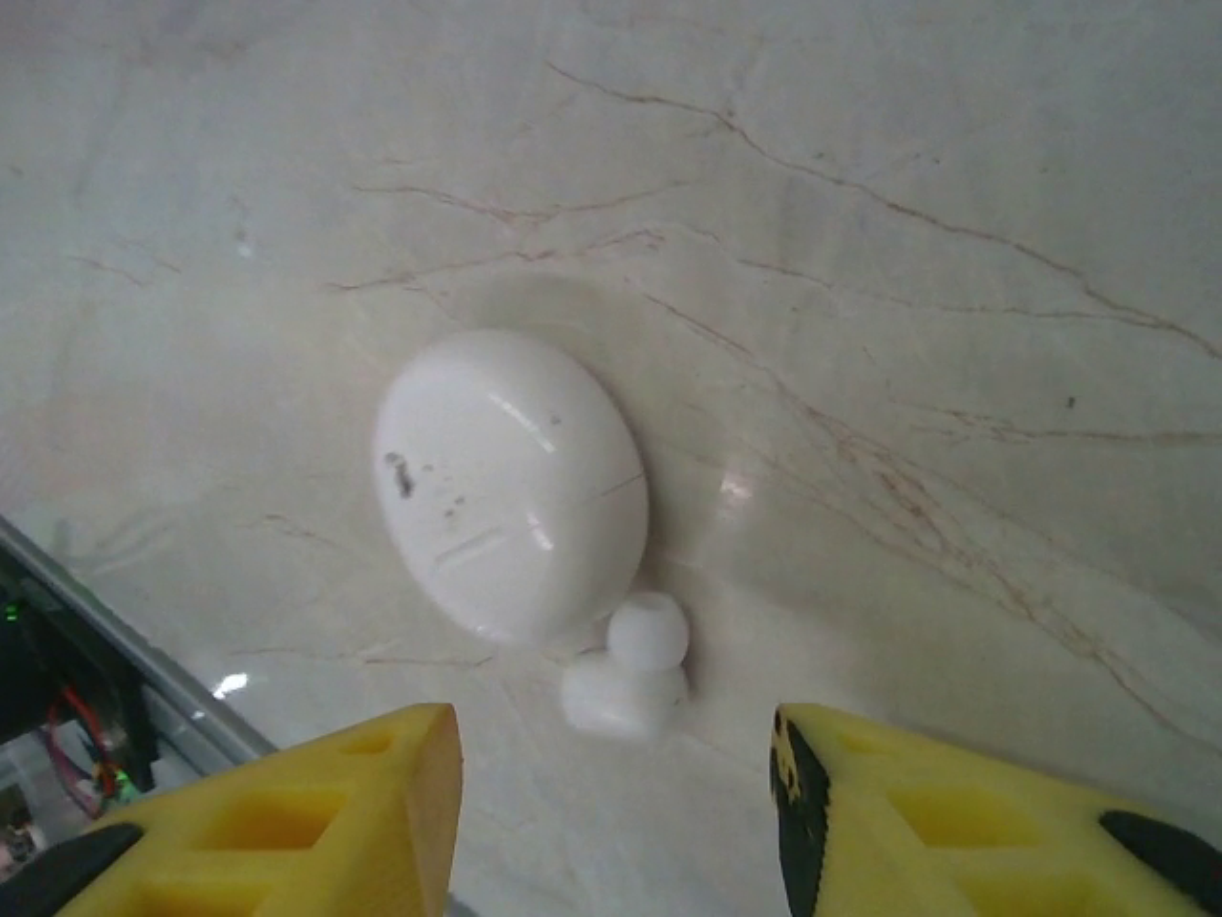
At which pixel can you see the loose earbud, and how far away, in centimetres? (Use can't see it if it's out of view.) (631, 667), 11.3cm
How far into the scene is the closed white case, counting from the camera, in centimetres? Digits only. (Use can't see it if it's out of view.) 10.0
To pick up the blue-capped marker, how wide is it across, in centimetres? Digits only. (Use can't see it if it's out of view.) can't see it
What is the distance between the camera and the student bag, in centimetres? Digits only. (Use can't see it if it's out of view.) can't see it
